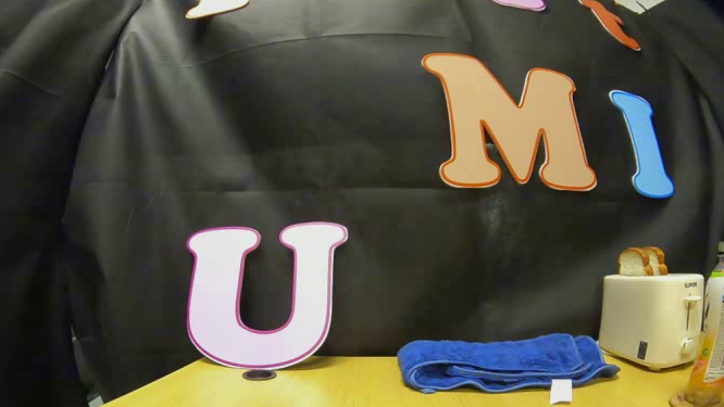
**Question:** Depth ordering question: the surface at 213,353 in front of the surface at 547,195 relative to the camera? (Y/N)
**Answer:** Y

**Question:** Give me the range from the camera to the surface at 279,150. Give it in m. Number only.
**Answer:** 0.662

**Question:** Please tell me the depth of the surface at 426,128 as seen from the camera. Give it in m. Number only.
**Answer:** 0.641

